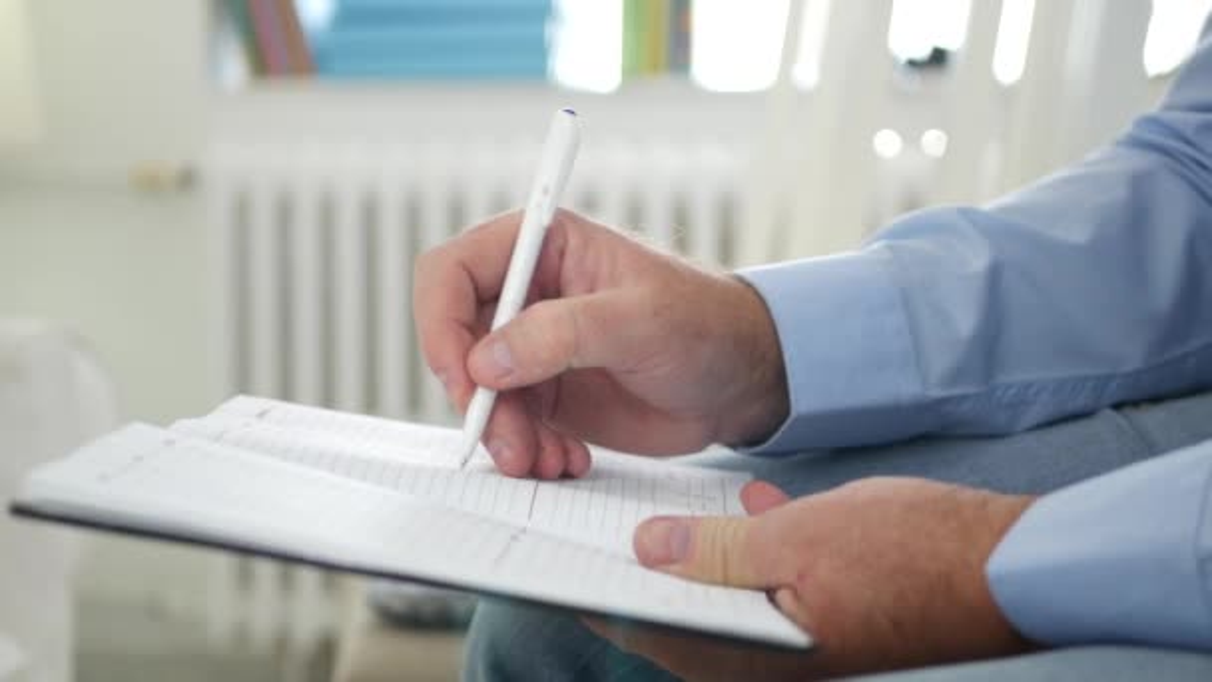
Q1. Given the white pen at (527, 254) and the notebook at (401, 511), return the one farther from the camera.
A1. The white pen lies farther out.

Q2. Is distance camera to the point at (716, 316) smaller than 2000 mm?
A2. Yes.

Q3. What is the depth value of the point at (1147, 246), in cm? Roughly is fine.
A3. Approximately 85 cm.

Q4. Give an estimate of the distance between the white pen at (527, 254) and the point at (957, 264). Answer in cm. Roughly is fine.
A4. Straight line: 18 cm.

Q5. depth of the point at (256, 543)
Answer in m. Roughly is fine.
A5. Depth: 0.60 m.

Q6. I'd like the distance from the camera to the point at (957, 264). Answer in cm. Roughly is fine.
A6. That's 84 cm.

